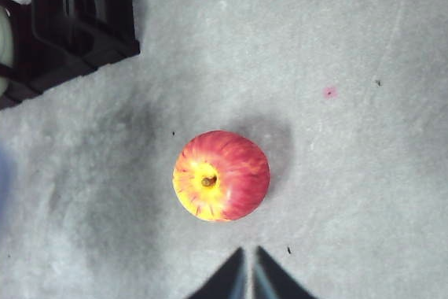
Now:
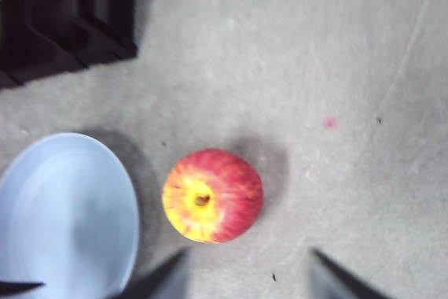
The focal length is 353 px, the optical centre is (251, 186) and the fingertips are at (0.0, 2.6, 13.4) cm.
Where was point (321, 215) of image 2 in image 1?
[329, 185]
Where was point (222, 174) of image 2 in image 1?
[225, 153]
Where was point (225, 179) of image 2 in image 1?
[227, 157]
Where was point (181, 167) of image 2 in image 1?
[187, 152]
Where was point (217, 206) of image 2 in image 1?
[223, 185]
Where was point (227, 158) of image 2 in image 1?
[228, 137]
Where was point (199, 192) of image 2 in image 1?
[205, 173]
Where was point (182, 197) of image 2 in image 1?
[190, 180]
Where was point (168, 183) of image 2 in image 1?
[176, 168]
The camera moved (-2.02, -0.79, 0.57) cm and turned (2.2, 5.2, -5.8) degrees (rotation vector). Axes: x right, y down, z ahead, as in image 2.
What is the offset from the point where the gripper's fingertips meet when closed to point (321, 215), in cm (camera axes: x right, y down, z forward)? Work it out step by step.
Match in image 1: (329, 185)
Lens distortion: small
Without the rotation = (329, 185) rotated by (-2.2, -5.2, 5.8) degrees = (295, 205)
Parallax in x = 295 - 321 = -26 px
Pixels from centre = 295 - 251 = 44 px
Depth = (focal length * move right - pixels from centre * move ahead) / parallax = (353 * (-2.02) - 44 * 0.57) / (-26) = (-713.06 - 25.08) / (-26) = -738.14 / (-26) = 28.4 cm
Right of the camera = (x - centre x) * depth / focal length = (321 - 251) * 28.4 / 353 = 5.6 cm
Down from the camera = (y - centre y) * depth / focal length = (215 - 186) * 28.4 / 353 = 2.3 cm
From the fingertips = (right, down, depth) - fingertips = (5.6, 2.3, 28.4) - (0.0, 2.6, 13.4) = (5.6, -0.3, 15.0) cm
Between the fingers? no
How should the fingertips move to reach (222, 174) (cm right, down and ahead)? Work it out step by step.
Match in image 1: (225, 153)
Lens distortion: small
Without the rotation = (225, 153) rotated by (-2.2, -5.2, 5.8) degrees = (195, 162)
Parallax in x = 195 - 222 = -27 px
Pixels from centre = 195 - 251 = -56 px
Depth = (focal length * move right - pixels from centre * move ahead) / parallax = (353 * (-2.02) - (-56) * 0.57) / (-27) = (-713.06 - (-31.92)) / (-27) = -681.14 / (-27) = 25.2 cm
Right of the camera = (x - centre x) * depth / focal length = (222 - 251) * 25.2 / 353 = -2.1 cm
Down from the camera = (y - centre y) * depth / focal length = (174 - 186) * 25.2 / 353 = -0.9 cm
From the fingertips = (right, down, depth) - fingertips = (-2.1, -0.9, 25.2) - (0.0, 2.6, 13.4) = (-2.1, -3.5, 11.8) cm
Between the fingers? no
